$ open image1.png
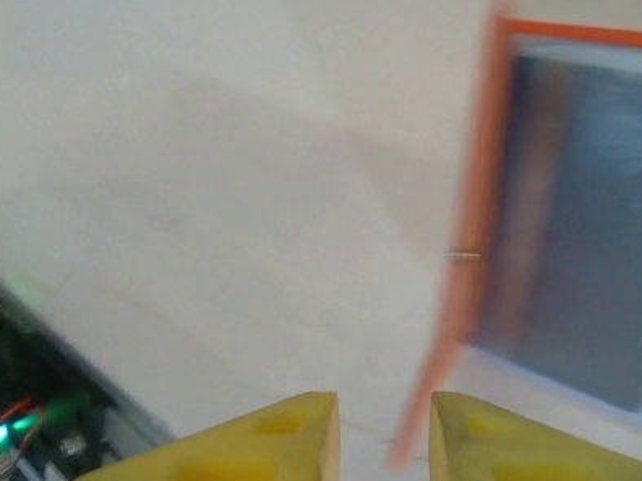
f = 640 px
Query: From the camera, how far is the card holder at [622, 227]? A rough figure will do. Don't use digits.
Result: One hundred sixty-six millimetres
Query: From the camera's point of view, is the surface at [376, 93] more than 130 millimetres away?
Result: Yes
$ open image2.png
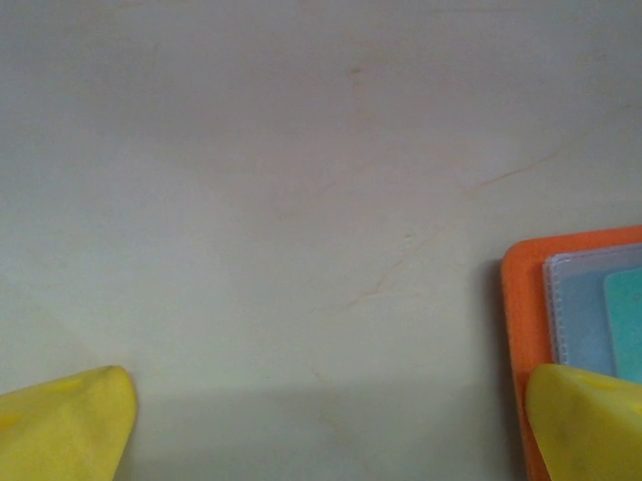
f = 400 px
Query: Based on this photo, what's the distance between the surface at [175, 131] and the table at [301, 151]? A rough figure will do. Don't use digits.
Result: Thirty-two millimetres
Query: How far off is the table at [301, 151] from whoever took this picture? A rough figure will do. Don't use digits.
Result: One hundred one millimetres
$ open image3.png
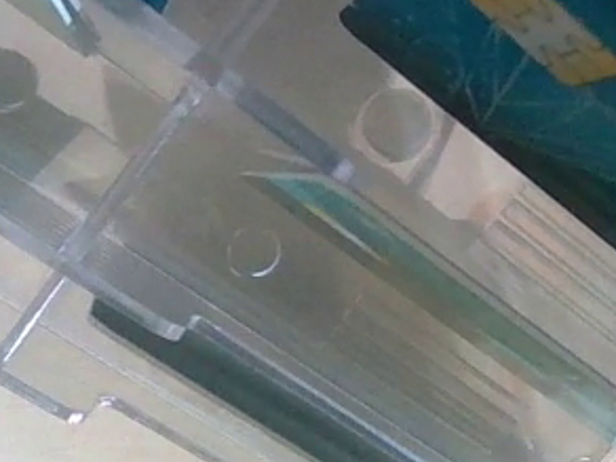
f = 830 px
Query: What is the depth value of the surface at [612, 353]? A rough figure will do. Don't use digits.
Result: One hundred forty-four millimetres
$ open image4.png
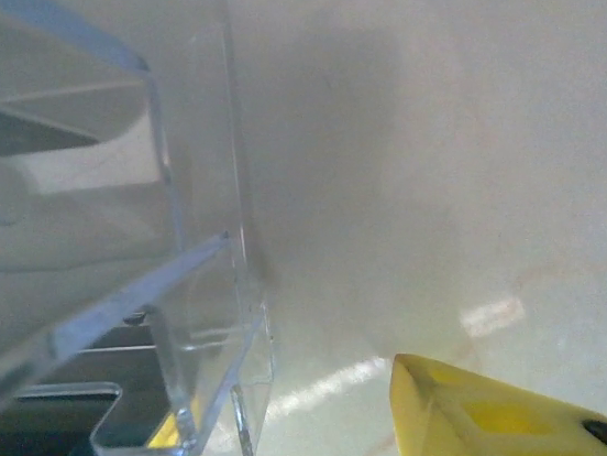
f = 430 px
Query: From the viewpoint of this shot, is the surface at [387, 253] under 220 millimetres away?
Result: Yes
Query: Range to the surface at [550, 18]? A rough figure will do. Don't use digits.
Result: Seventy-nine millimetres
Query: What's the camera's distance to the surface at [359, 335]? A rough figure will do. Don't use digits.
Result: One hundred one millimetres
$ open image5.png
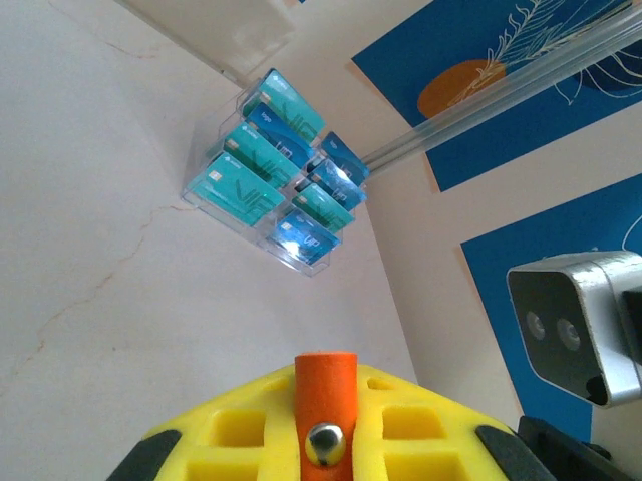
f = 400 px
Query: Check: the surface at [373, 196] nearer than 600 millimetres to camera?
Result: No
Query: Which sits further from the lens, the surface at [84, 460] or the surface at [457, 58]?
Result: The surface at [457, 58]
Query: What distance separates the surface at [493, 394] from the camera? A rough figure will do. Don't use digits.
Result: Six hundred sixty-one millimetres
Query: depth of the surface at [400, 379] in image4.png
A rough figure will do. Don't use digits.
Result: Eighty-eight millimetres
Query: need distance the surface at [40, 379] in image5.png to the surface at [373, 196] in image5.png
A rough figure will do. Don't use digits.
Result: Seven hundred fifteen millimetres
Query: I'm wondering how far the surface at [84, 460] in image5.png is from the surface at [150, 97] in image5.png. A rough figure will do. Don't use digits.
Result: Three hundred fifteen millimetres
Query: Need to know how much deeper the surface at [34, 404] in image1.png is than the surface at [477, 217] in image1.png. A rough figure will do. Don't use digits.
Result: Two hundred twenty millimetres
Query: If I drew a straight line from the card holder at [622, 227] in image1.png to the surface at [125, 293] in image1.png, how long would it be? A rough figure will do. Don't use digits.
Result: Two hundred fifty-four millimetres
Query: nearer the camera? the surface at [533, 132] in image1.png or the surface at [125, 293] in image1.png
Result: The surface at [533, 132] in image1.png
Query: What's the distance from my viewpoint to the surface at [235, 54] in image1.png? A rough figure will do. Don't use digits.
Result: Two hundred fifty-five millimetres
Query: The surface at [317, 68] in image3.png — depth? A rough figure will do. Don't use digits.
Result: One hundred twenty-eight millimetres
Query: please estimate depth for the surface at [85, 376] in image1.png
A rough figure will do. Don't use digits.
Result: Three hundred eighty-three millimetres
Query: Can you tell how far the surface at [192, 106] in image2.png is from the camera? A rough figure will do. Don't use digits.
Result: Ninety-eight millimetres
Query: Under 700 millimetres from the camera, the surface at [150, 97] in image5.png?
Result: Yes
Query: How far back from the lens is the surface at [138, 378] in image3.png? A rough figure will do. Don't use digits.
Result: One hundred thirty-eight millimetres
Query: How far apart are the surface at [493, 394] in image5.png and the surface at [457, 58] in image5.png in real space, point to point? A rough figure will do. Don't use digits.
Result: Five hundred sixty-five millimetres
